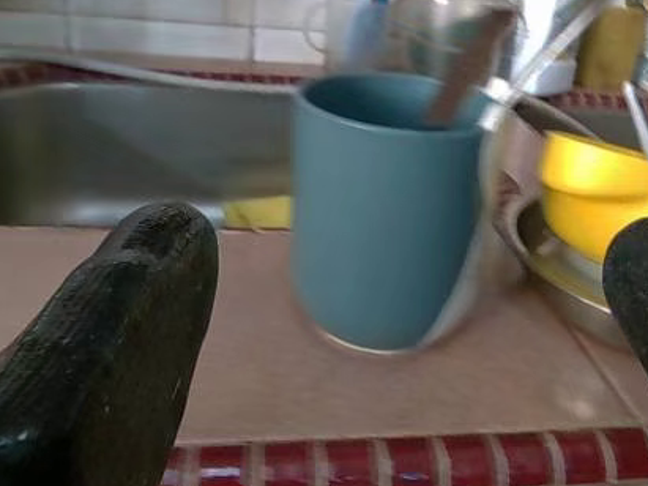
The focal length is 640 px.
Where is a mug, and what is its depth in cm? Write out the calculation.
Pixel: (382, 212)
Edge pixels: (292, 211), (485, 214)
Span in the image = sqrt((485 - 292)^2 + (214 - 211)^2) = 193 px
Physical span ≈ 7.0 cm
Distance = focal length * physical span / span in the image = 640 * 7.0 / 193 = 23.2 cm
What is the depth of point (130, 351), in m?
0.067
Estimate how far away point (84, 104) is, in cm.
60.0
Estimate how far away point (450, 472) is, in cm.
19.7
